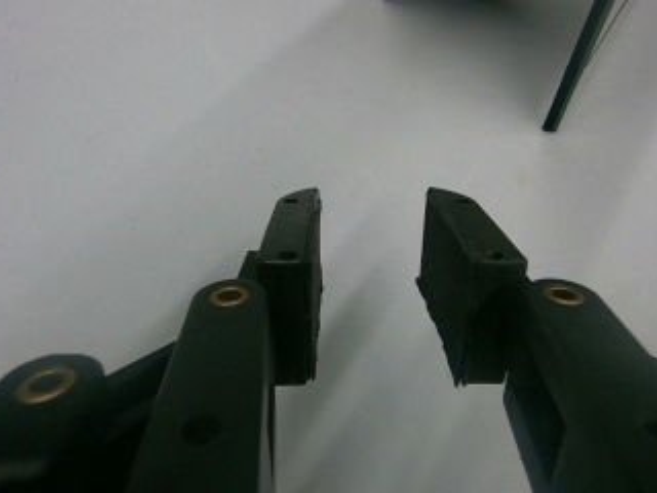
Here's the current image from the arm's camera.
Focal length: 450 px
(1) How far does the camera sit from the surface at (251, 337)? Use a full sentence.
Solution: Seen from the camera, the surface at (251, 337) lies at a depth of 6.7 centimeters.
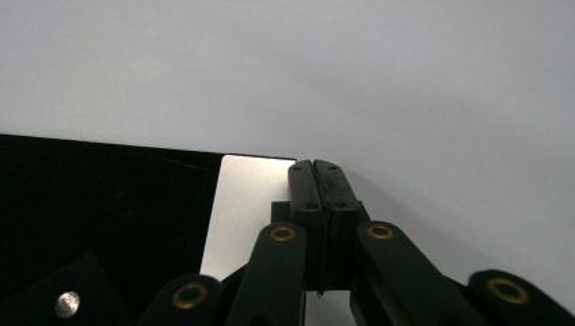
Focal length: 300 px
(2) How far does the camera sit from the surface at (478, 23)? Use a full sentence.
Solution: Seen from the camera, the surface at (478, 23) lies at a depth of 14.0 centimeters.
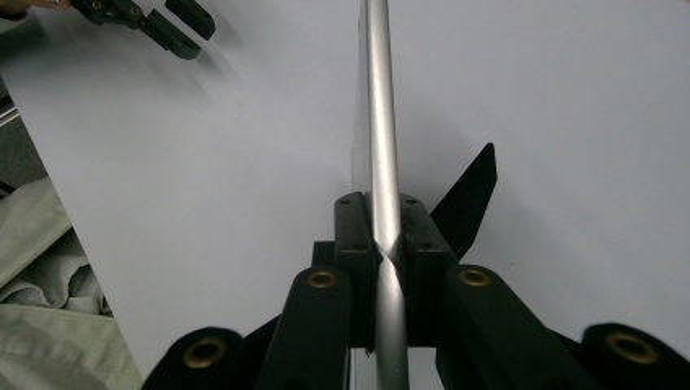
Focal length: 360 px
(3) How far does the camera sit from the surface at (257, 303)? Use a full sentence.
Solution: Seen from the camera, the surface at (257, 303) lies at a depth of 24.9 centimeters.
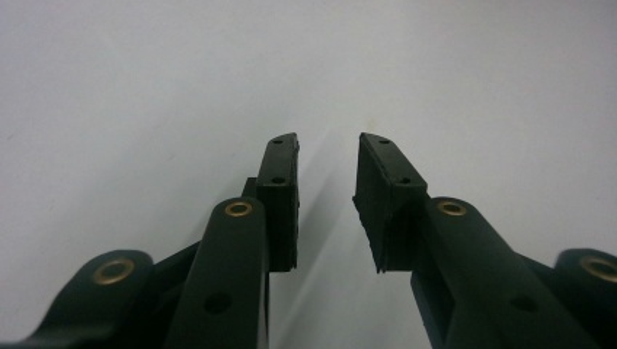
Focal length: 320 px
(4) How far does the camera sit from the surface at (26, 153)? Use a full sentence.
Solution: Seen from the camera, the surface at (26, 153) lies at a depth of 12.6 centimeters.
